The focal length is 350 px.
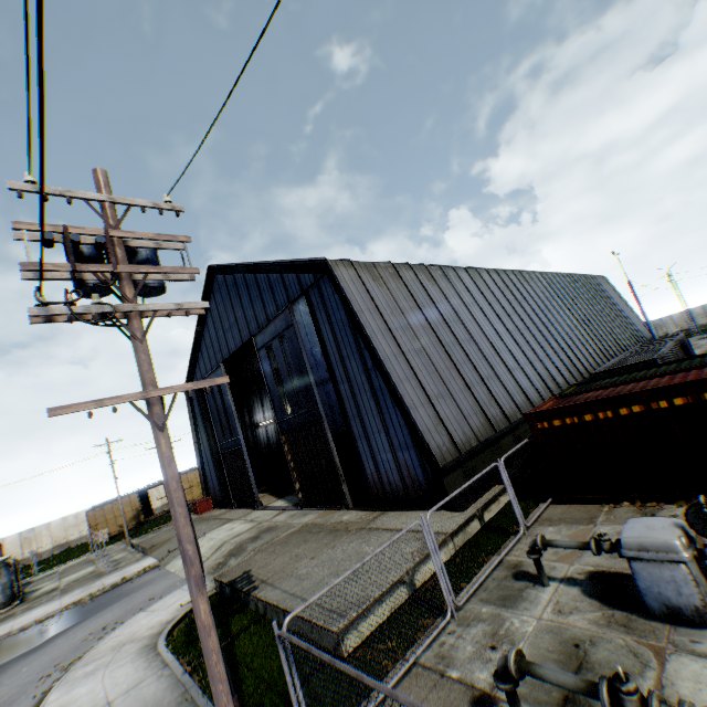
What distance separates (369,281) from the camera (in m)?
16.4

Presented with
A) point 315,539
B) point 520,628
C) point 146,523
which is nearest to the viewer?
point 520,628

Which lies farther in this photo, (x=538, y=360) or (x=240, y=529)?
(x=538, y=360)

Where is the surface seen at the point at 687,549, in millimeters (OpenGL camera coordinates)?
(5347, -3137, -5656)

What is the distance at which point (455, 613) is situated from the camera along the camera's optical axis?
7570mm

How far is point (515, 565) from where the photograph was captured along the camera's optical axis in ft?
28.9

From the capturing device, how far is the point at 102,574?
22.2 metres

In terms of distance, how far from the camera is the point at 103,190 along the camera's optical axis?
19.1 feet

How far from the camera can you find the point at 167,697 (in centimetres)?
810

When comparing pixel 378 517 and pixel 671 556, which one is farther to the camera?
pixel 378 517

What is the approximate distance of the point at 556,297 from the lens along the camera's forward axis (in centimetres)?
3070

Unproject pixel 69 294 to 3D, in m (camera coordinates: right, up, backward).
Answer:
(-4.02, 0.83, -4.99)

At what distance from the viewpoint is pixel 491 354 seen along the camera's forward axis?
62.1ft

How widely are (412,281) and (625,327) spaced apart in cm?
3293

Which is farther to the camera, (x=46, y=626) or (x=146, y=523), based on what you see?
(x=146, y=523)

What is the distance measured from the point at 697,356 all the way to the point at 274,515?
818 inches

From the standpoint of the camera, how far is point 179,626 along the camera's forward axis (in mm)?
11906

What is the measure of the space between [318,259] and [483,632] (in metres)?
13.7

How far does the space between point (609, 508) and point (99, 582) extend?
1017 inches

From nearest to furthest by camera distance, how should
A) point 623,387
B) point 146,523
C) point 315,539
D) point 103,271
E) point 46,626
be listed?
point 103,271 → point 623,387 → point 315,539 → point 46,626 → point 146,523

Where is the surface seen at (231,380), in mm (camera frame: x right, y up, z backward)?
(-12010, -2663, -34781)

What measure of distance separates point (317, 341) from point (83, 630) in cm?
1537

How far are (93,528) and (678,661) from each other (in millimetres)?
47828
